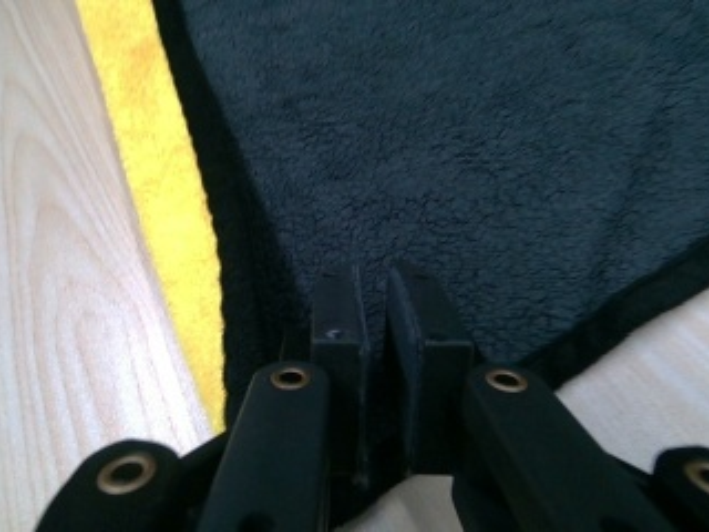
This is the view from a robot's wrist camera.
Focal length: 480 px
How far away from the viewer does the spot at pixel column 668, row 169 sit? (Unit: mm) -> around 141 mm
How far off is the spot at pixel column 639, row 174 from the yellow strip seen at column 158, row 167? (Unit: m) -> around 0.147 m
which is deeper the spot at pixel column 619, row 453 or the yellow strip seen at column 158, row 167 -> the yellow strip seen at column 158, row 167
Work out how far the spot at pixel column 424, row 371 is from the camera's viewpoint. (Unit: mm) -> around 72 mm
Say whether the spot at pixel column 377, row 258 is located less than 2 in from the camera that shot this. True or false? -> false
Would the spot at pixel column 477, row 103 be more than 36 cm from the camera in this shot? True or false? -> false
